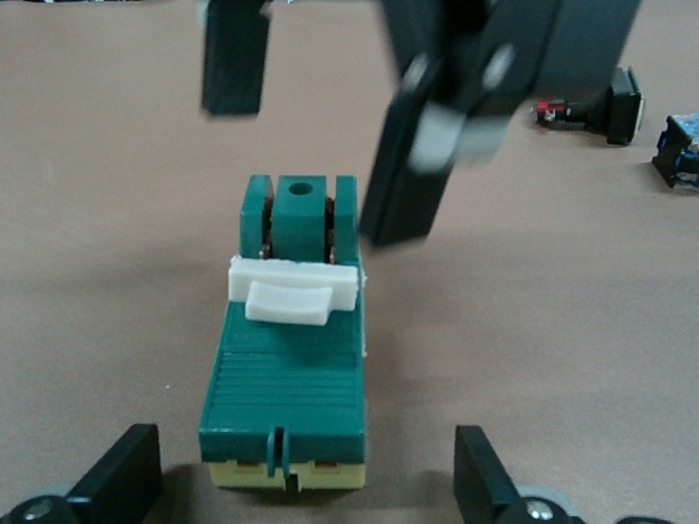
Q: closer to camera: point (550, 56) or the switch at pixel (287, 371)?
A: point (550, 56)
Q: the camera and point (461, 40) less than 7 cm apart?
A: No
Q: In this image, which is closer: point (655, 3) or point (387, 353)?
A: point (387, 353)
